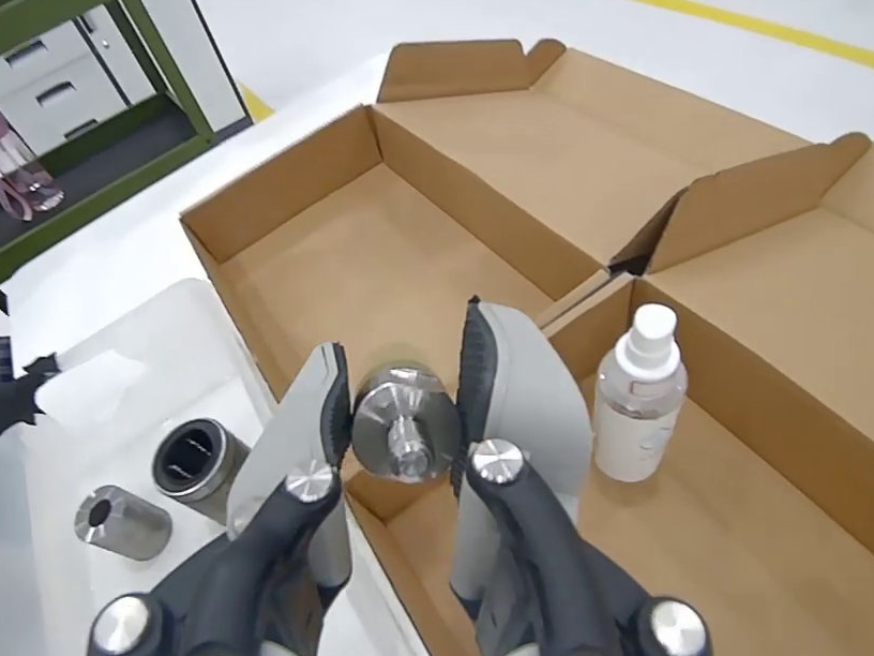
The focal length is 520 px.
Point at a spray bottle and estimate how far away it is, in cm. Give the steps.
Position in the image: (639, 400)
Edge pixels: (596, 388), (685, 398)
Apparent size = √((685 − 596)² + (398 − 388)²) = 90 px
Actual size ≈ 3.9 cm
Distance from the camera = focal length × actual size ÷ apparent size = 520 × 3.9 ÷ 90 = 22.5 cm
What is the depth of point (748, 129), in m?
0.431
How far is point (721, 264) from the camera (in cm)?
31.1
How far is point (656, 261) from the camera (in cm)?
29.6
